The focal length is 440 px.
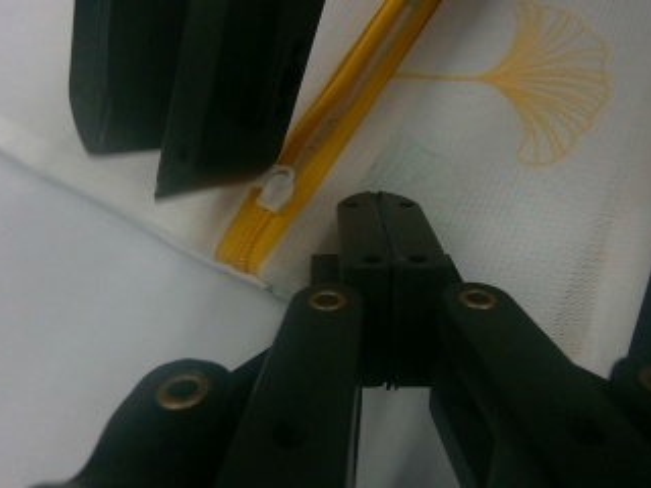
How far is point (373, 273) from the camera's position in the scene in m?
0.063

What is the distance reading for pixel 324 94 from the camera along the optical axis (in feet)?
0.417

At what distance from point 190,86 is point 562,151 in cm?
9.6

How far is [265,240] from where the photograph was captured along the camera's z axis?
0.109m

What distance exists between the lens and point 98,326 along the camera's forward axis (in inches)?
4.40

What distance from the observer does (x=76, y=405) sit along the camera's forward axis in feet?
0.340

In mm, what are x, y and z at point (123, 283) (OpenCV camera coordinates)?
(-52, 10, 116)

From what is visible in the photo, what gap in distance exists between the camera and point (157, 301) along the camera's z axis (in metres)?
0.112

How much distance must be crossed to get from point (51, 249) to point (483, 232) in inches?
4.55

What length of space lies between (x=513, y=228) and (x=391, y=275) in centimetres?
5.9

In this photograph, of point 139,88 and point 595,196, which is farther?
point 595,196

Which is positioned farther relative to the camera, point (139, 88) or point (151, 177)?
point (151, 177)

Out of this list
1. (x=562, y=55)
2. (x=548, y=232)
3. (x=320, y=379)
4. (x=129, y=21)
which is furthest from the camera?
(x=562, y=55)

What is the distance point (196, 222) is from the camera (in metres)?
0.119

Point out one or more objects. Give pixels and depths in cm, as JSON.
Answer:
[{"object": "orange zipper", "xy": [322, 131], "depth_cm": 12.3}]

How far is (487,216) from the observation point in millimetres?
110

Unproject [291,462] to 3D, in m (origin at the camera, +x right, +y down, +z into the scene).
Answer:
(-0.003, 0.019, 0.039)

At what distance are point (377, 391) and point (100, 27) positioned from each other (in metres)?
0.084
